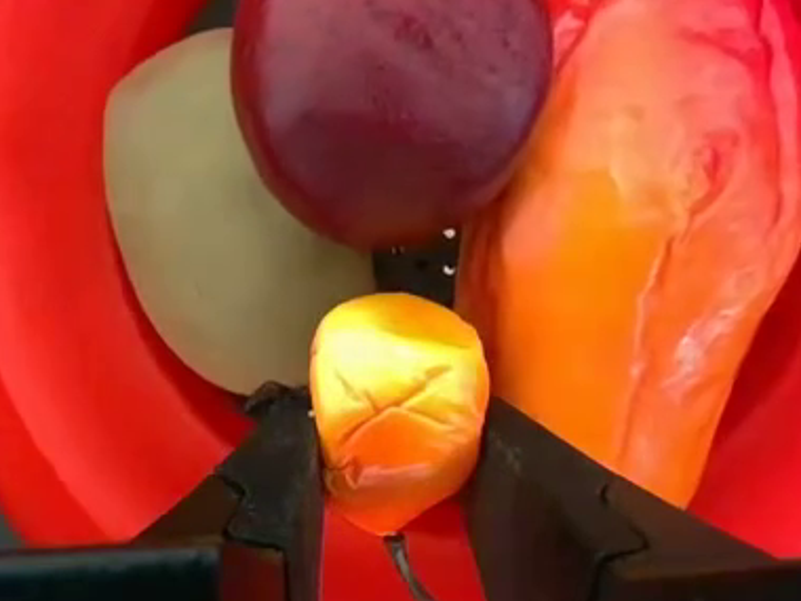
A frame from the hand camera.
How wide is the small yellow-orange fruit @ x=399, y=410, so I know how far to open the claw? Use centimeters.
about 2.3 cm
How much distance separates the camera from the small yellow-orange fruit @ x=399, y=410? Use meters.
about 0.090 m
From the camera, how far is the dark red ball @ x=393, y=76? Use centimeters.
about 8.5 cm
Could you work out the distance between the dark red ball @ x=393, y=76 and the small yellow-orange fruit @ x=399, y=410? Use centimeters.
about 4.2 cm
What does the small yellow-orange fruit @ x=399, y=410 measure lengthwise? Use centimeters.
about 3.4 cm
